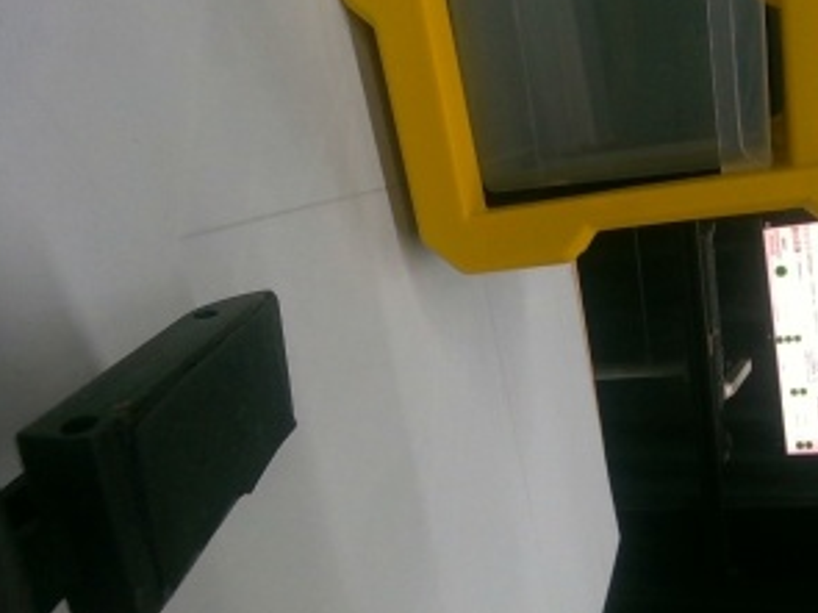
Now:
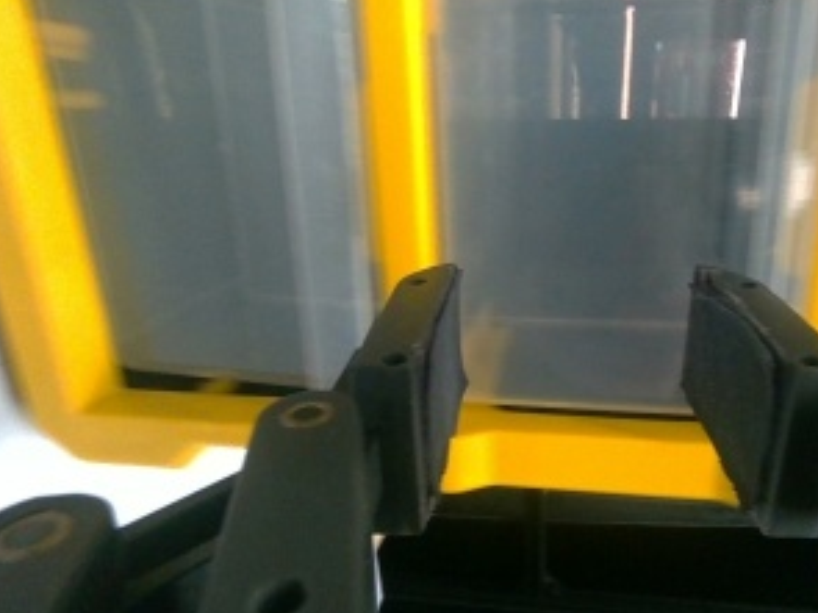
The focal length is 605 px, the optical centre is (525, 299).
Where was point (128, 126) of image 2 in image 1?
out of view
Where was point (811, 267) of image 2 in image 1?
out of view
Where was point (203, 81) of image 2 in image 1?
out of view
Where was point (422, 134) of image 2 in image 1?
out of view
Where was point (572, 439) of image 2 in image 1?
out of view
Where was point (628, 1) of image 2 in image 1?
out of view
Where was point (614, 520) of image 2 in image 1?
[798, 502]
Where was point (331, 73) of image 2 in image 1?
out of view
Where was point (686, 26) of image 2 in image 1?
out of view
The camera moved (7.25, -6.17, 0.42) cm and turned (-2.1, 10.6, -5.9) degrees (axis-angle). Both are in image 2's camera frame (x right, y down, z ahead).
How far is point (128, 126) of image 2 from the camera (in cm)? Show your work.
Match in image 1: out of view, so can't triangulate
Estimated depth ≈ 14.4 cm
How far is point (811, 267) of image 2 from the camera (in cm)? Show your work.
Match in image 1: out of view, so can't triangulate
Estimated depth ≈ 13.0 cm
